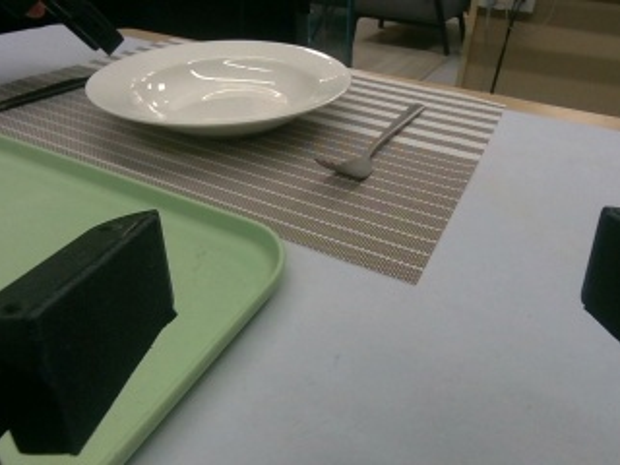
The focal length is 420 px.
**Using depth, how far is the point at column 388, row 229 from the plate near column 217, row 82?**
0.263 m

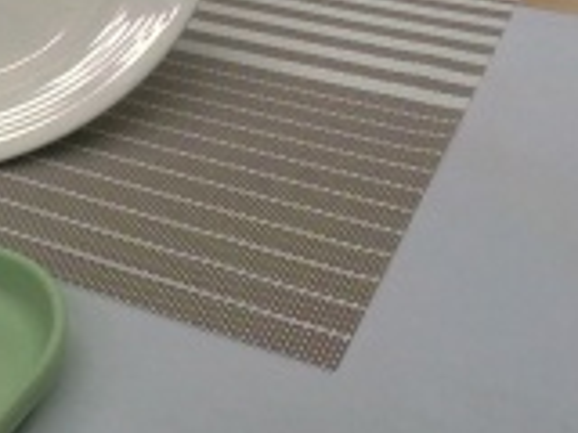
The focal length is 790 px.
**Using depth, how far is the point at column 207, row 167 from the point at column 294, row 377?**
0.100 m

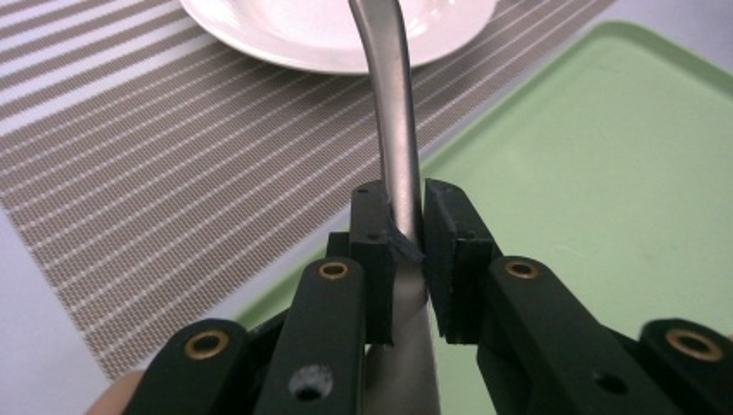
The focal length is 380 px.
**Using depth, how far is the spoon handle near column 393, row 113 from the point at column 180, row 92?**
0.182 m

